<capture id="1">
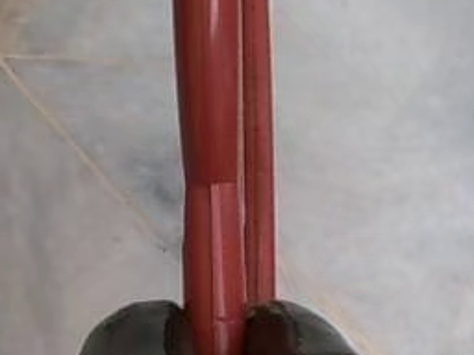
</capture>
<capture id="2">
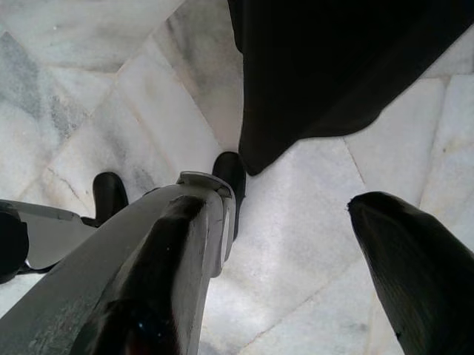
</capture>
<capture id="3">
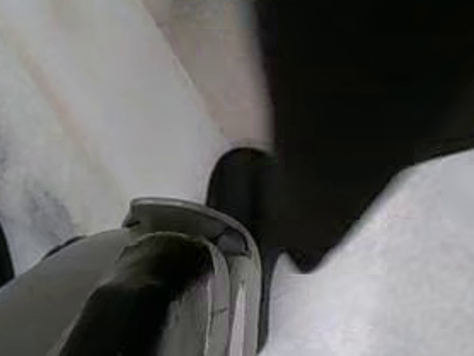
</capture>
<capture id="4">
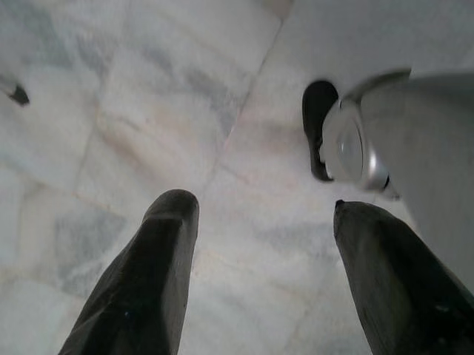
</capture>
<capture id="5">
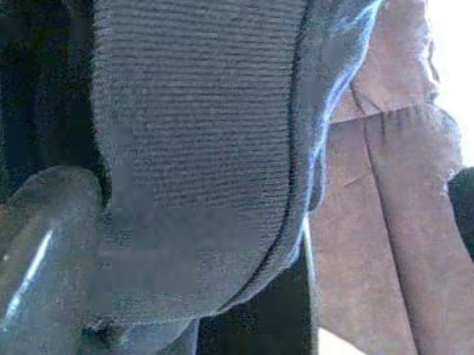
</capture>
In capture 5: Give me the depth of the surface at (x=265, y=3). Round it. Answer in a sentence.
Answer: Relative to the camera, the surface at (x=265, y=3) sits at a depth of 4 inches.
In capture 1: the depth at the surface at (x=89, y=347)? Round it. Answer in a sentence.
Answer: The z-distance from the camera to the surface at (x=89, y=347) is 3 inches.
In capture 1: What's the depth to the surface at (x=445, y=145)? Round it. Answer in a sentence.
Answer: The camera's distance to the surface at (x=445, y=145) comes out to 28 inches.
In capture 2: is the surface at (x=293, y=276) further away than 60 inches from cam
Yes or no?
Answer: No.
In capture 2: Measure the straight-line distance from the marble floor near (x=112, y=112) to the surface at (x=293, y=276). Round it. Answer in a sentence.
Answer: Measured in 3D, the distance from the marble floor near (x=112, y=112) to the surface at (x=293, y=276) is 20 inches.
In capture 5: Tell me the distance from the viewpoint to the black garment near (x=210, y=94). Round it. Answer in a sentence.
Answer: Seen from the camera, the black garment near (x=210, y=94) lies at a depth of 4 inches.
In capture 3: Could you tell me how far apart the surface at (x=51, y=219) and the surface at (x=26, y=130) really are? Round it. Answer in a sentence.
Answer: A string stretched from the surface at (x=51, y=219) to the surface at (x=26, y=130) would measure 3 inches.
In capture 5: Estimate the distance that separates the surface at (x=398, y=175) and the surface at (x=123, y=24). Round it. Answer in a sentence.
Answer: The 3D distance between the surface at (x=398, y=175) and the surface at (x=123, y=24) comes to 35 inches.
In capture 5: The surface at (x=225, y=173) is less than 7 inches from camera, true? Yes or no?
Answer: Yes.
